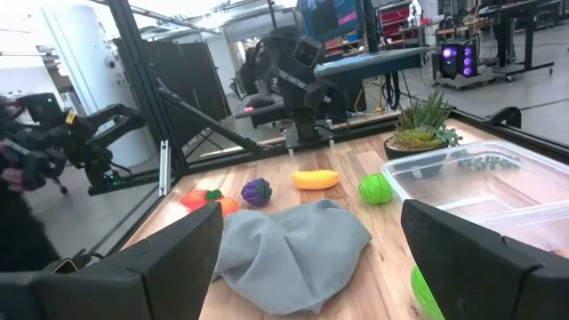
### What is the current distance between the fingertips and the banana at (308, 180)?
42.1 cm

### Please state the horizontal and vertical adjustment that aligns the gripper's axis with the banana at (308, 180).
right 3.1 cm and down 16.3 cm

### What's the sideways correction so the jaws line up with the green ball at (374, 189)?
right 12.1 cm

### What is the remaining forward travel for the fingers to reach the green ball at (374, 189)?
29.1 cm

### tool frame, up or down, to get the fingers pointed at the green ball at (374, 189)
down

